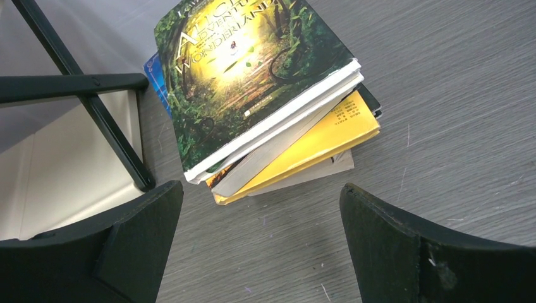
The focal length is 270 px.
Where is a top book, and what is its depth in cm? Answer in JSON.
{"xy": [259, 64], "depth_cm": 21.7}
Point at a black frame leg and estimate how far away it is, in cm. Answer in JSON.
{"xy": [107, 126], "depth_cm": 36.0}
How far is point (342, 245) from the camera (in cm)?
27.4
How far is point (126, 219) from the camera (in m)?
0.092
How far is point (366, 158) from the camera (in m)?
0.302
